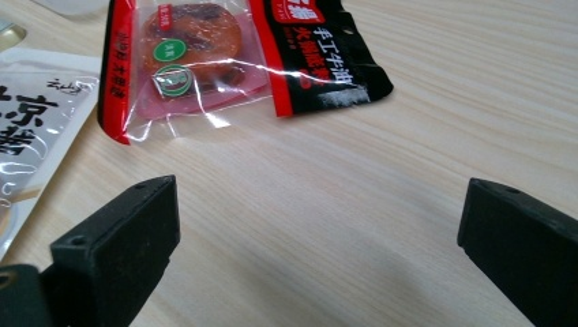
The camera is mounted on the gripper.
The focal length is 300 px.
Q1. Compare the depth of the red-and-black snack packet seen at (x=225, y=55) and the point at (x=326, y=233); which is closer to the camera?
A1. The point at (x=326, y=233)

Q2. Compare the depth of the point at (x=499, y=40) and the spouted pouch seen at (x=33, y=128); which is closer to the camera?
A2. The spouted pouch seen at (x=33, y=128)

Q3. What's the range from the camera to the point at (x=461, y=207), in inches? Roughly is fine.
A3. 5 inches

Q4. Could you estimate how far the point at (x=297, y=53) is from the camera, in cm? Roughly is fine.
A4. 17 centimetres

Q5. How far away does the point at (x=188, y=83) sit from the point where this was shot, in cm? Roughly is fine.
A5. 16 centimetres

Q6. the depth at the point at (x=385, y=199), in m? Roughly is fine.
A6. 0.13 metres

